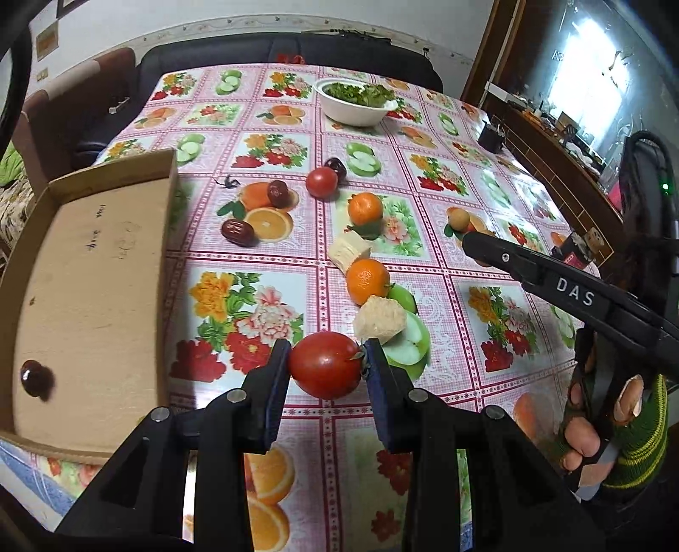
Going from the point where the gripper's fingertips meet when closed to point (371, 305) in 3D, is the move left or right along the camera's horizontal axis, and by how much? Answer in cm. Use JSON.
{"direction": "right", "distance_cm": 3.0}

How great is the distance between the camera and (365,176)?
1.009ft

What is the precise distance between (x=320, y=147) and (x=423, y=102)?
374 millimetres

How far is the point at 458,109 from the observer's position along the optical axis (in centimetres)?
52.2

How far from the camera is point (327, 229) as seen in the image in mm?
247

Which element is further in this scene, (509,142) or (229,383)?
(509,142)

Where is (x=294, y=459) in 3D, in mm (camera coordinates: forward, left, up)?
(131, 20, -111)

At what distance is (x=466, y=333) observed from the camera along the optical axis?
202 millimetres

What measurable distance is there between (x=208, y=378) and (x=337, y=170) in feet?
0.788

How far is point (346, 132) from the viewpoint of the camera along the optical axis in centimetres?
36.8

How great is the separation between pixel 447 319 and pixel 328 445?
0.142 m

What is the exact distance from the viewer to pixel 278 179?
279mm

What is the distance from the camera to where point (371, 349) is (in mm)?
107

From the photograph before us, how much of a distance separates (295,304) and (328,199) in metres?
0.131

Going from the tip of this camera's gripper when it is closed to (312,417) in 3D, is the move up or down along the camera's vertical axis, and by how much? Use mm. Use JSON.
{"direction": "down", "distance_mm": 54}

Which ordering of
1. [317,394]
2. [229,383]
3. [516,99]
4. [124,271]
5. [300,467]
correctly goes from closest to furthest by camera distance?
1. [317,394]
2. [300,467]
3. [229,383]
4. [124,271]
5. [516,99]

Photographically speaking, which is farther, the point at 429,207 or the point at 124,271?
the point at 429,207

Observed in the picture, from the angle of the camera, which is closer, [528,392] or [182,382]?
[182,382]

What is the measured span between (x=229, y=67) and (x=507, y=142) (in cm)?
124.3

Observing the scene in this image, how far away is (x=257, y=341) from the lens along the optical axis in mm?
175

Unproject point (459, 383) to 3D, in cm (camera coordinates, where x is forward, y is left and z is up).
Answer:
(17.5, -10.5, -8.3)

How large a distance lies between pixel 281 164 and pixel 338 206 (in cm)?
9.6

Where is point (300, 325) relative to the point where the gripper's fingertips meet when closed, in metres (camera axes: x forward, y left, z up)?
(0.057, 0.019, 0.001)

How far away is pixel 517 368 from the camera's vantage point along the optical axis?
18.6 centimetres

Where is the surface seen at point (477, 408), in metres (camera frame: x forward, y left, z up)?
(0.162, -0.119, -0.103)

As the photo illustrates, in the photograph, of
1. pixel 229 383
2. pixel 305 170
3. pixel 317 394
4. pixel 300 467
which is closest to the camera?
pixel 317 394

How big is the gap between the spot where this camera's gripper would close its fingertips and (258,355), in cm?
6.3
